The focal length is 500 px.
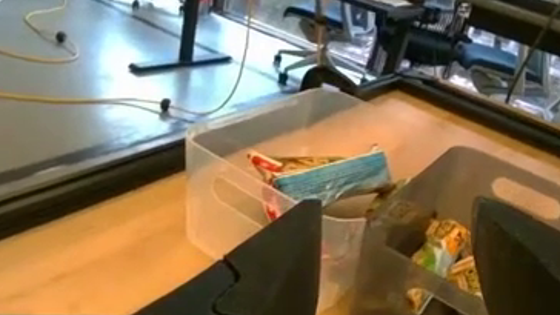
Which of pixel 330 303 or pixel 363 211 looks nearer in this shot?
pixel 330 303

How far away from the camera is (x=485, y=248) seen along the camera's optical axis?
0.093 m

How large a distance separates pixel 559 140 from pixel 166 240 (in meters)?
0.590

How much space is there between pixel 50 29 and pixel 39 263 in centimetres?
325.9

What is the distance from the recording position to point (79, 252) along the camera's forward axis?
0.334m

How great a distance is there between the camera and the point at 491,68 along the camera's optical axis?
2.653m

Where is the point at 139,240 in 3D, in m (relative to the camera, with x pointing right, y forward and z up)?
(-0.094, 0.355, -0.056)

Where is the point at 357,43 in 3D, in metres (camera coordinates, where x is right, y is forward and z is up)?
(0.559, 3.473, 0.810)

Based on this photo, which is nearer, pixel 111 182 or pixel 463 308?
pixel 463 308

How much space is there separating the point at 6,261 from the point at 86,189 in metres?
0.075

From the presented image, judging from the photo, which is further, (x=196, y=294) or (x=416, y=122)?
(x=416, y=122)

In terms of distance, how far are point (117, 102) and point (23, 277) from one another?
233.1 centimetres

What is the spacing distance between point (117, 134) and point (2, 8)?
1.785 m

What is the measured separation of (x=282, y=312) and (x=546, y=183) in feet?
1.235

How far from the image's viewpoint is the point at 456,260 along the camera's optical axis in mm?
377

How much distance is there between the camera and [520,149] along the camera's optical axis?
0.672m

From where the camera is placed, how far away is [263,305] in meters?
0.066

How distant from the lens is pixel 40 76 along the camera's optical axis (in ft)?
8.575

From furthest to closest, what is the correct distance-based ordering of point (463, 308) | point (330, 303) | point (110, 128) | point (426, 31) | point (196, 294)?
point (426, 31)
point (110, 128)
point (330, 303)
point (463, 308)
point (196, 294)

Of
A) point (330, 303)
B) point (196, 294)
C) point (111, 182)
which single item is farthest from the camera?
point (111, 182)

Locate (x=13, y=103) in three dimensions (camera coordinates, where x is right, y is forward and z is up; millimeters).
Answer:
(-1160, 2324, 241)

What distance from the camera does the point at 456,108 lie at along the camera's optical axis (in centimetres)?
74.6

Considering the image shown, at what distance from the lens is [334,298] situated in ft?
1.074
